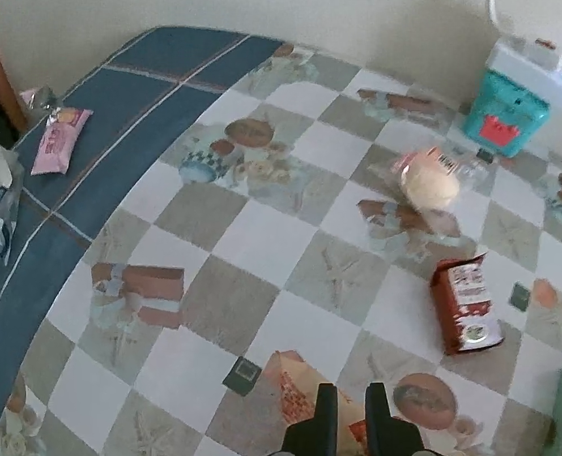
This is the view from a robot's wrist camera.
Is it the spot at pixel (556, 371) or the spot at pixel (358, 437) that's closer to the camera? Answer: the spot at pixel (358, 437)
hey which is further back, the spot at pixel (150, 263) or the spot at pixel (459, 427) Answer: the spot at pixel (150, 263)
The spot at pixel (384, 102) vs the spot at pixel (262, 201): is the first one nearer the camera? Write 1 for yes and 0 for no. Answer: 0
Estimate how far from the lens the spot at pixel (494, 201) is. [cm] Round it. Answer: 31 centimetres
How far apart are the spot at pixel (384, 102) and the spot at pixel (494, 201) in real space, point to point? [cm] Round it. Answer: 17 centimetres
